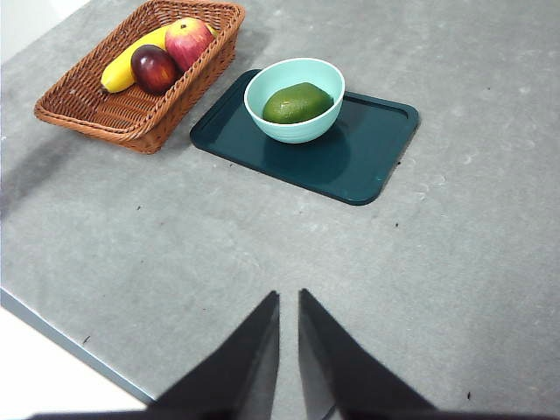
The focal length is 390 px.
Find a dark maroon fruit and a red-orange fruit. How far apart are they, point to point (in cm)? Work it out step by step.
Dark maroon fruit: pixel (155, 66), depth ≈ 53.9 cm
Red-orange fruit: pixel (188, 42), depth ≈ 54.7 cm
Offset across the image ≈ 5.7 cm
Depth offset = 54.7 - 53.9 = 0.8 cm
Total distance = sqrt(offset across the image^2 + depth offset^2) = sqrt(5.7^2 + 0.8^2) = 5.8 cm
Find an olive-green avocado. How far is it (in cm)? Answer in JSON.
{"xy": [297, 104], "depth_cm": 46.6}
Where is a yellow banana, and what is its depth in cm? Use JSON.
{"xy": [119, 73], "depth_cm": 56.5}
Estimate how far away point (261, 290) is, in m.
0.39
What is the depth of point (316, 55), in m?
0.60
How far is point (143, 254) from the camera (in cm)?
43.5
